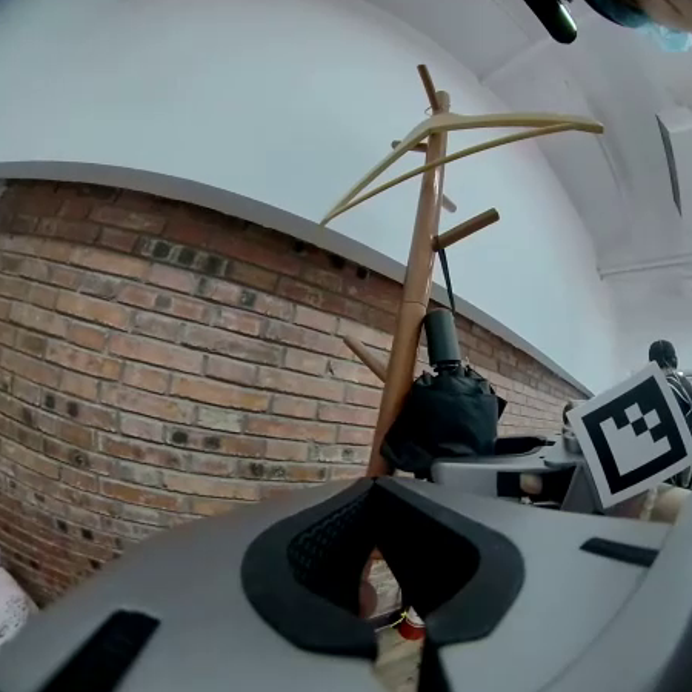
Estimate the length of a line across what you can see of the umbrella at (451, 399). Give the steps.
Physical size ≈ 9.0 cm
Endpoints: (411, 386), (500, 415)
Size in pixels = sqrt((500 - 411)^2 + (415 - 386)^2) = 94 px
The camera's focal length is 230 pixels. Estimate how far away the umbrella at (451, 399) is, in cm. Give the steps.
Distance = focal length * physical size / size in pixels = 230 * 9.0 / 94 = 22.0 cm
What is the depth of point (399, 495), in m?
0.09
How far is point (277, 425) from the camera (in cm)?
54.9
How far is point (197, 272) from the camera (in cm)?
44.5
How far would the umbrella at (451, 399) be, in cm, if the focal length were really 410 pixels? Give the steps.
Distance = focal length * physical size / size in pixels = 410 * 9.0 / 94 = 39.3 cm
